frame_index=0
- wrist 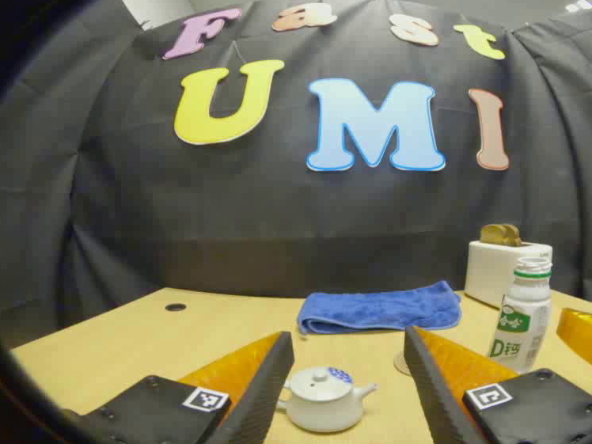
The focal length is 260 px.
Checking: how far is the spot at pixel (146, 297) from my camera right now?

62.1 cm

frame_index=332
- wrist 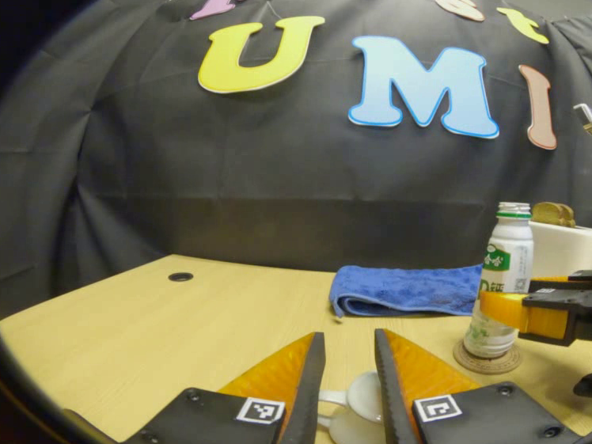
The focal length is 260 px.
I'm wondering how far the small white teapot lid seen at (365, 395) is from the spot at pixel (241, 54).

80.2 cm

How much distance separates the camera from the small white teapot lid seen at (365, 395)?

10.9 cm

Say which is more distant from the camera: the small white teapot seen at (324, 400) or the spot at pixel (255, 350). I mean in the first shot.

the small white teapot seen at (324, 400)

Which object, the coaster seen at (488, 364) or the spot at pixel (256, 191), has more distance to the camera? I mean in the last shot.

the spot at pixel (256, 191)

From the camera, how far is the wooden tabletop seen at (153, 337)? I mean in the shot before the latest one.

38.8 cm

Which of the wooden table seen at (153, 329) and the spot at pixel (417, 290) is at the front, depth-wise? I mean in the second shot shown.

the wooden table seen at (153, 329)

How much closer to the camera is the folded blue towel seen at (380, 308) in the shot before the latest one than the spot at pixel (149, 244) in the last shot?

19.9 cm

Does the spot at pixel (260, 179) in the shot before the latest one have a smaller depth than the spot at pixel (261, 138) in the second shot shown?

no

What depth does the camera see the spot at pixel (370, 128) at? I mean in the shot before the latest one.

61.8 cm

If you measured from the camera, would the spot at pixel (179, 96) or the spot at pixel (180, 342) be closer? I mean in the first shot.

the spot at pixel (180, 342)

